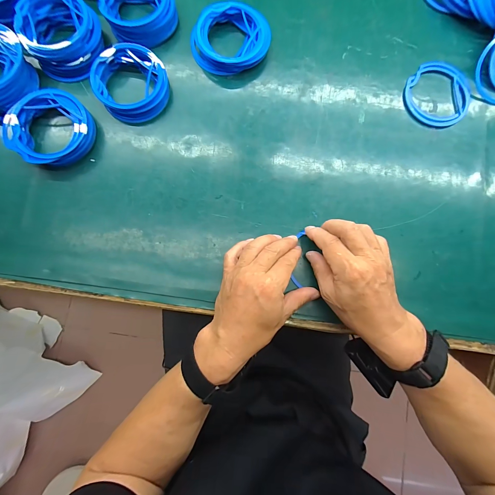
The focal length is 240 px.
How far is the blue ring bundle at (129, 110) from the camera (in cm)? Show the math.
Endpoints: (131, 43), (131, 124)
Physical size ≈ 11.4 cm
Size in the image = 124 - 43 = 81 px
Distance from the camera = focal length · physical size / size in the image = 240 · 11.4 / 81 = 33.8 cm
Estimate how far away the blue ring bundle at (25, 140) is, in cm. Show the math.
Endpoints: (2, 127), (96, 127)
Physical size ≈ 12.6 cm
Size in the image = 96 - 2 = 94 px
Distance from the camera = focal length · physical size / size in the image = 240 · 12.6 / 94 = 32.2 cm
